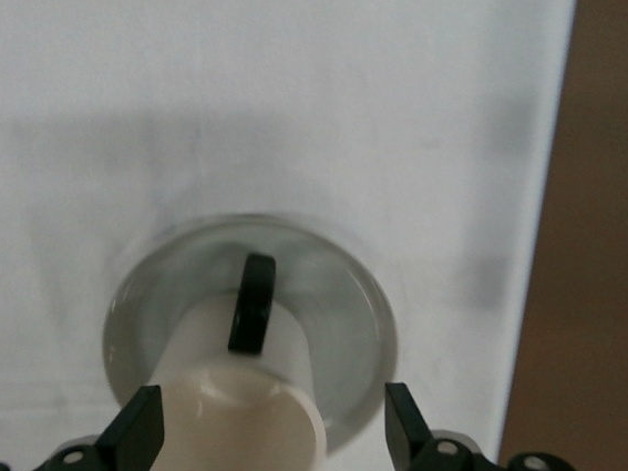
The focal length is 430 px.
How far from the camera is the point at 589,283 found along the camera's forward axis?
283 mm

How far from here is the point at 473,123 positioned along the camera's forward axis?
0.815ft

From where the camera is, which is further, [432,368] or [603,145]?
[432,368]

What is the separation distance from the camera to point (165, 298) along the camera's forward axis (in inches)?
10.42

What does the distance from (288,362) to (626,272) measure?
0.751 ft

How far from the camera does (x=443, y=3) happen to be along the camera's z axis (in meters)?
0.228

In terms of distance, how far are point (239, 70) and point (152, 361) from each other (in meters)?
0.191

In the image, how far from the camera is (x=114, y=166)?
0.802ft

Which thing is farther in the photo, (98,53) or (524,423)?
(524,423)

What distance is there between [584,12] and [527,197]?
102 mm

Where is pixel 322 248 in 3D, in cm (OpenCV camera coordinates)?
(0.5, 0.8, 26.4)

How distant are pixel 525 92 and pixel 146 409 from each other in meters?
0.246

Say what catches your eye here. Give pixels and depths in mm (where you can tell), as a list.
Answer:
- mug (243, 442)
- gray plate (361, 327): 280 mm

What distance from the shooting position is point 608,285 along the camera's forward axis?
0.933ft

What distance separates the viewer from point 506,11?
9.10 inches

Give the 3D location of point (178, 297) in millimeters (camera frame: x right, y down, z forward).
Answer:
(-85, 39, 266)

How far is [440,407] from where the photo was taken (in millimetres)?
307

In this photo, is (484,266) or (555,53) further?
(484,266)
